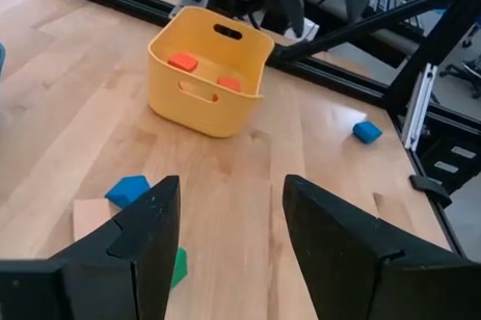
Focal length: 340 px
the blue block at [132, 186] lateral position vs fingertips (millimetres; count right as positive) = -70
gripper line to the yellow plastic bin at [230, 47], vertical (wrist cam) (millimetres; count down as positive) = -8
